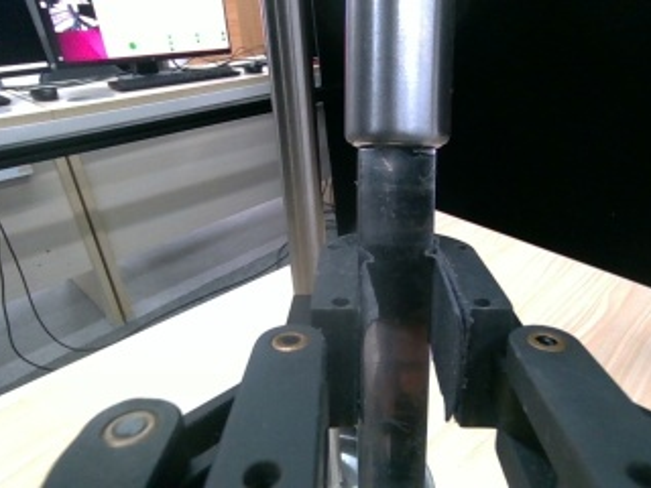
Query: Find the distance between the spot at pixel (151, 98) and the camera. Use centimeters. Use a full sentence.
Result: The spot at pixel (151, 98) is at a depth of 131.9 cm.
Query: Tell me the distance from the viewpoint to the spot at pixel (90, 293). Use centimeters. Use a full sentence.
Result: The range from the camera to the spot at pixel (90, 293) is 157.8 cm.
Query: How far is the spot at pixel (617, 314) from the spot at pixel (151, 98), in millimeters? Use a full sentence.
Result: distance from the spot at pixel (617, 314) to the spot at pixel (151, 98) is roughly 1291 mm
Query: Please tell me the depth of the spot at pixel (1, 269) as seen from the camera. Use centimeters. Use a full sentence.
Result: Along the camera's viewing axis, the spot at pixel (1, 269) is 120.1 cm out.
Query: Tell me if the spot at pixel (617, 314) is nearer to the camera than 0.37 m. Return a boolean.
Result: False
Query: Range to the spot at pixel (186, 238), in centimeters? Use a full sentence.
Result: The camera is separated from the spot at pixel (186, 238) by 197.5 cm.
